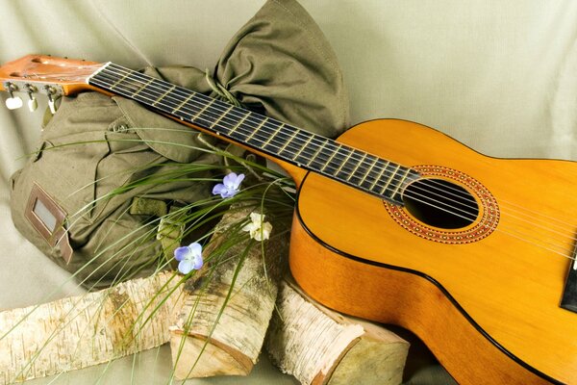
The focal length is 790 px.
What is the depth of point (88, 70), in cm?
101.8
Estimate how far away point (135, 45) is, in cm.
109.1
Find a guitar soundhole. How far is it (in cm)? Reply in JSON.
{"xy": [440, 203], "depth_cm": 90.9}
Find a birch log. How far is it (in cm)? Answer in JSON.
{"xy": [230, 319], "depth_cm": 86.9}
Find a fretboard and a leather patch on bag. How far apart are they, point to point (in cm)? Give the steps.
Fretboard: at (262, 133), depth ≈ 95.5 cm
Leather patch on bag: at (48, 220), depth ≈ 100.4 cm
Gap across the image ≈ 29.3 cm
Depth gap = 100.4 - 95.5 = 4.9 cm
Distance = √(gap across the image² + depth gap²) = √(29.3² + 4.9²) = 29.7 cm
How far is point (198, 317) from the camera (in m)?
0.856
